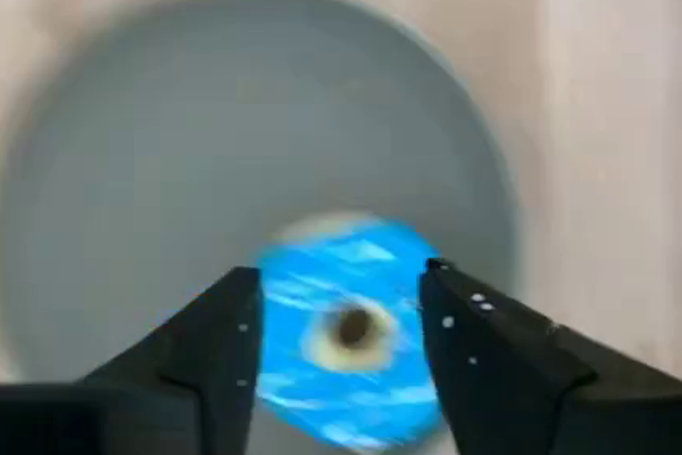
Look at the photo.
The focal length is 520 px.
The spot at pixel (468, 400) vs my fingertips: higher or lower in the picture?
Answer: lower
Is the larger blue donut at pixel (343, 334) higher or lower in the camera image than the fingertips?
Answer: lower
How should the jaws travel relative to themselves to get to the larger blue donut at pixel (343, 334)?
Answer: right 0.8 cm, down 5.8 cm, forward 6.0 cm
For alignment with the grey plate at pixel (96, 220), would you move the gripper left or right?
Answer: left
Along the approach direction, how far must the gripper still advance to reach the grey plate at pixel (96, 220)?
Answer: 9.4 cm
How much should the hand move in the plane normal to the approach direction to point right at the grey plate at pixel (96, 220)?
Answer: left 8.8 cm, down 2.9 cm
